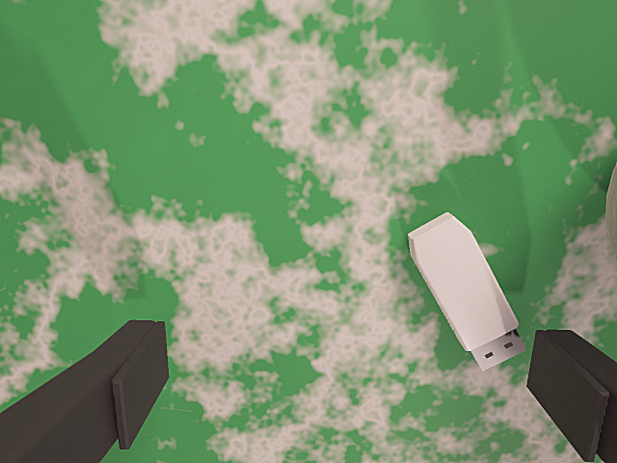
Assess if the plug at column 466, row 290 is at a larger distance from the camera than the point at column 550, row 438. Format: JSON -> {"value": false}
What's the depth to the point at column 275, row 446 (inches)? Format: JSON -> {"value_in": 5.6}
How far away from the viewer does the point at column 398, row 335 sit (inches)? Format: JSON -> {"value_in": 5.1}
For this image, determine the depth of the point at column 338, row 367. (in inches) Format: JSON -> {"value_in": 5.3}
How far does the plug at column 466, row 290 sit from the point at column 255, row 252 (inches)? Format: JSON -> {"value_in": 2.3}
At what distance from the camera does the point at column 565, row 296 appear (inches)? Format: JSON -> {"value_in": 5.0}
